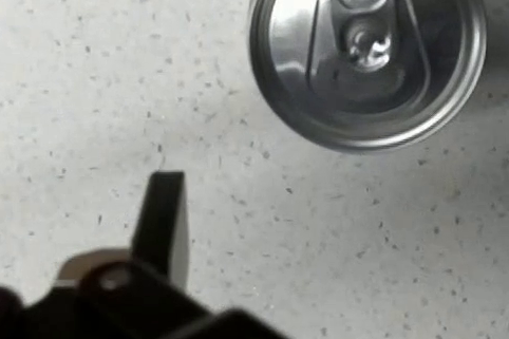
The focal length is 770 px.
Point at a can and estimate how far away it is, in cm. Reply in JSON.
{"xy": [366, 32], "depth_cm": 17.6}
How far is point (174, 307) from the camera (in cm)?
10.8
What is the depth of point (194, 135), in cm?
29.4
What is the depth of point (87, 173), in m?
0.30
